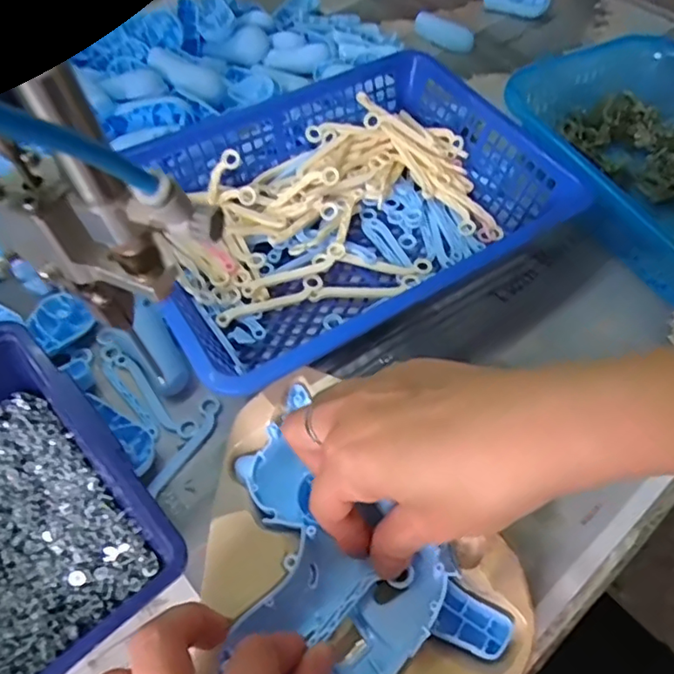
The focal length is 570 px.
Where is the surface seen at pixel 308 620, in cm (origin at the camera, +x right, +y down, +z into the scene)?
(-1.4, 13.6, 27.5)

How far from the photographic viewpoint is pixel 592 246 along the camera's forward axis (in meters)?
0.435

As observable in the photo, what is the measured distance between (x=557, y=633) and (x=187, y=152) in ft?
1.259

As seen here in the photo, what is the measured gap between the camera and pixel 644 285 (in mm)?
414

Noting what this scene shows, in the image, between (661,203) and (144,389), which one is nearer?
(144,389)

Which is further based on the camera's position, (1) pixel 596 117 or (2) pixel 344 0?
(2) pixel 344 0

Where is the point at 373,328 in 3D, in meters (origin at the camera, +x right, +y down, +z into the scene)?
(0.025, -0.006, 0.400)

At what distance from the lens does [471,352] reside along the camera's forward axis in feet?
1.286

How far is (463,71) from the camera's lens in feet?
1.873

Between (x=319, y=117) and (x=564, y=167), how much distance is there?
0.633 ft

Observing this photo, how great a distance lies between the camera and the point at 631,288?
0.417 m

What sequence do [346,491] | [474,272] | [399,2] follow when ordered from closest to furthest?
[346,491]
[474,272]
[399,2]

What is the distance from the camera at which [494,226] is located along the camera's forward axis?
1.456 feet

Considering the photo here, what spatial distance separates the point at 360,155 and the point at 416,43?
213 mm

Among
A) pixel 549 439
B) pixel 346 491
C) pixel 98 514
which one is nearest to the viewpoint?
pixel 549 439

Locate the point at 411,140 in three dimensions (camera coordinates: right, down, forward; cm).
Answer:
(6.0, -15.8, 46.3)

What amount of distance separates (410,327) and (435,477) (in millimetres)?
202

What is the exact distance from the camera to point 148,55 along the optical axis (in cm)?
49.3

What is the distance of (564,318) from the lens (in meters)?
0.405

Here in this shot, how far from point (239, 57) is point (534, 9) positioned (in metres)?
0.323

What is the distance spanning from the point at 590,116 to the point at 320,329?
31.4 centimetres

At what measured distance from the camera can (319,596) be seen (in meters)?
0.283

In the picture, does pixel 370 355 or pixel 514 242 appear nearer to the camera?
pixel 370 355
